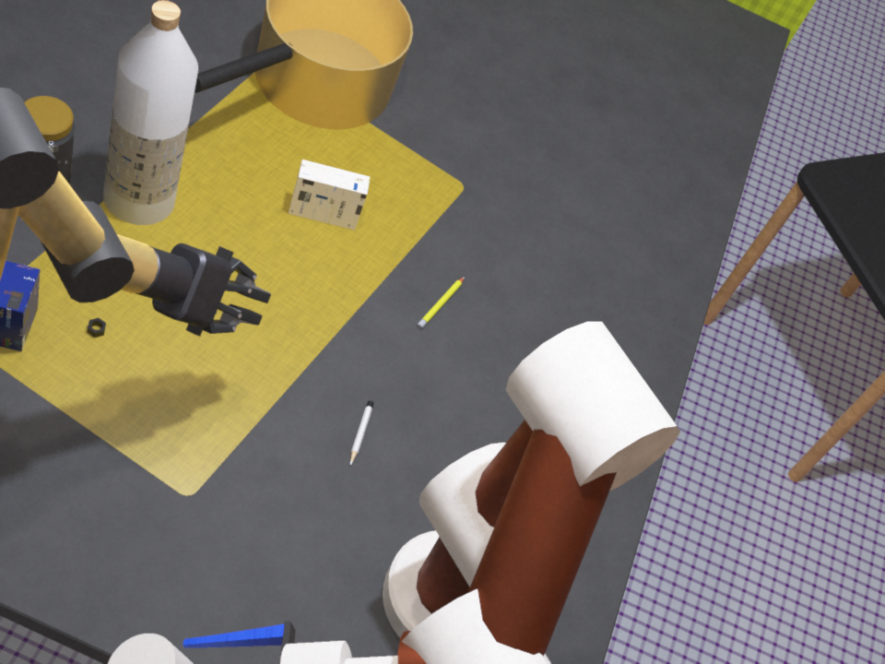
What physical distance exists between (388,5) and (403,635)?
1.002 m

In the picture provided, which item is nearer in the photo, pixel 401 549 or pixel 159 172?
pixel 401 549

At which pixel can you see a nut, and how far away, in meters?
[99,324], 1.570 meters

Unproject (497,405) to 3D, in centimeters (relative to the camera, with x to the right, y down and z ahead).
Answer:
(6.7, 9.0, 166.3)

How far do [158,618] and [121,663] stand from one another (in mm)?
190

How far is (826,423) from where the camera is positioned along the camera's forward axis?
2750mm

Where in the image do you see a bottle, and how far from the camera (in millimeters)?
(149,120), 1527 millimeters

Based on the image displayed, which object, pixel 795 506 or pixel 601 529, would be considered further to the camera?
pixel 795 506

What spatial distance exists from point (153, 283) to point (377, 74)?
60.6 centimetres

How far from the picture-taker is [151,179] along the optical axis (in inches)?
63.31

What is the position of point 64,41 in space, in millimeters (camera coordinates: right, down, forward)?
(-505, -389, 1816)

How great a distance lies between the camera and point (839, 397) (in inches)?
110.25

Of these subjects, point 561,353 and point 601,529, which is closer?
point 561,353

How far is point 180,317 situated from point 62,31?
66.7cm

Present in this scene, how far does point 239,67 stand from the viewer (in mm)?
1690

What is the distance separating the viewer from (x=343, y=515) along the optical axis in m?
1.518

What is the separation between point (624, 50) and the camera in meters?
2.124

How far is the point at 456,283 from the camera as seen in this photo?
68.75 inches

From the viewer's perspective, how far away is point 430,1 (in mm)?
2066
